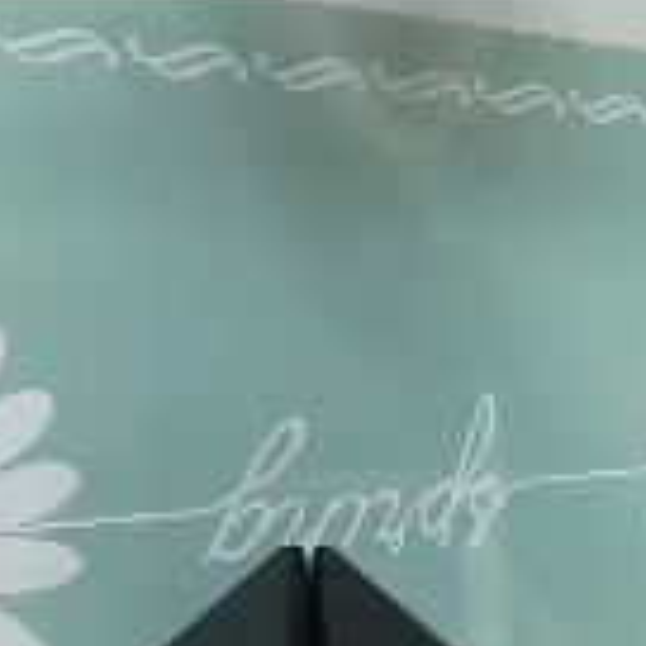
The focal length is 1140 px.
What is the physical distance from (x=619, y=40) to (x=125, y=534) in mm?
214

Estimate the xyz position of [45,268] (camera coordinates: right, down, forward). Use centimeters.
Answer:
(-6.6, -1.3, 27.2)

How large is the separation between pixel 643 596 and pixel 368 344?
0.134 meters

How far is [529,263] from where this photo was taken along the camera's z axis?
344 mm

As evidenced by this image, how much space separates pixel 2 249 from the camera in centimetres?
26.8

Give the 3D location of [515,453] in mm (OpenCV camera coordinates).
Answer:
(58, 39, 341)

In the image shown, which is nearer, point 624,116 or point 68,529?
point 68,529

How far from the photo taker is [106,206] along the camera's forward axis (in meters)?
0.280

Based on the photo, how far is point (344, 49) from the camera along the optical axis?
0.313m

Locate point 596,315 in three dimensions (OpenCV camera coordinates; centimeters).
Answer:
(8.5, -0.2, 35.7)

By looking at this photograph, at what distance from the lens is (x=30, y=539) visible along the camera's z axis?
26.9 cm

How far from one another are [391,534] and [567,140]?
13.1cm

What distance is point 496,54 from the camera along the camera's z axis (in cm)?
33.8

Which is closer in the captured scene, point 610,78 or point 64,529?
point 64,529

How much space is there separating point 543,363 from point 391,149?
81 millimetres

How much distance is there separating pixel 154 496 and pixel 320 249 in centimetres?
8.0

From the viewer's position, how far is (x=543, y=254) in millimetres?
347

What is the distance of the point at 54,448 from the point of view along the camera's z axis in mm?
273

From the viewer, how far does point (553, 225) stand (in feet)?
1.145
